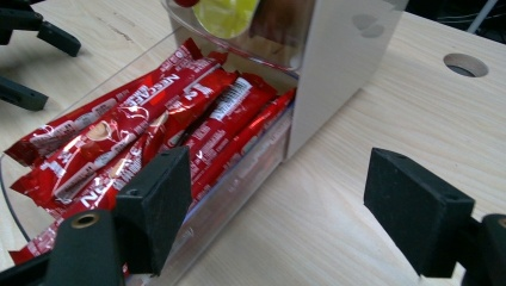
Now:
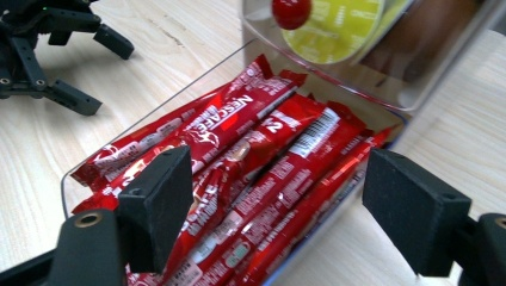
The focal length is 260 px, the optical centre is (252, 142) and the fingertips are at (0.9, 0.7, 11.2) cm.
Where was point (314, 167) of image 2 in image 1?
[228, 128]
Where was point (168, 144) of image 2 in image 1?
[102, 121]
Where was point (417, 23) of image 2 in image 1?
out of view
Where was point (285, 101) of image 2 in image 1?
[207, 76]
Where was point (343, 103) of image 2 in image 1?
[257, 74]
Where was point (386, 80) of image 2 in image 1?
[282, 48]
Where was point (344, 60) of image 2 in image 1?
[243, 32]
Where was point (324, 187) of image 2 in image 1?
[234, 143]
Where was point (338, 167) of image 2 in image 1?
[248, 126]
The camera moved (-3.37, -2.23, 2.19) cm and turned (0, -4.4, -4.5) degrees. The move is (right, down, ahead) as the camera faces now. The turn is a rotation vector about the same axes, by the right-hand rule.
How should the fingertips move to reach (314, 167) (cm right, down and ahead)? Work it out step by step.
In image 1: (228, 128)
Lens distortion: small
Corrected for the turn = (228, 128) rotated by (0, 4.4, 4.5) degrees = (249, 127)
Parallax in x = 249 - 314 = -65 px
Pixels from centre = 249 - 252 = -3 px
Depth = (focal length * move right - pixels from centre * move ahead) / parallax = (260 * (-3.37) - (-3) * 2.19) / (-65) = (-876.2 - (-6.57)) / (-65) = -869.63 / (-65) = 13.4 cm
Right of the camera = (x - centre x) * depth / focal length = (314 - 252) * 13.4 / 260 = 3.2 cm
Down from the camera = (y - centre y) * depth / focal length = (167 - 142) * 13.4 / 260 = 1.3 cm
From the fingertips = (right, down, depth) - fingertips = (3.2, 1.3, 13.4) - (0.9, 0.7, 11.2) = (2.3, 0.6, 2.2) cm
Between the fingers? no
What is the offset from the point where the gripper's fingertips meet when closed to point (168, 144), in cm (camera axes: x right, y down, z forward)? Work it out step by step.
In image 1: (102, 121)
Lens distortion: small
Corrected for the turn = (102, 121) rotated by (0, 4.4, 4.5) degrees = (130, 111)
Parallax in x = 130 - 168 = -38 px
Pixels from centre = 130 - 252 = -122 px
Depth = (focal length * move right - pixels from centre * move ahead) / parallax = (260 * (-3.37) - (-122) * 2.19) / (-38) = (-876.2 - (-267.18)) / (-38) = -609.02 / (-38) = 16.0 cm
Right of the camera = (x - centre x) * depth / focal length = (168 - 252) * 16.0 / 260 = -5.2 cm
Down from the camera = (y - centre y) * depth / focal length = (144 - 142) * 16.0 / 260 = 0.1 cm
From the fingertips = (right, down, depth) - fingertips = (-5.2, 0.1, 16.0) - (0.9, 0.7, 11.2) = (-6.1, -0.6, 4.8) cm
Between the fingers? no
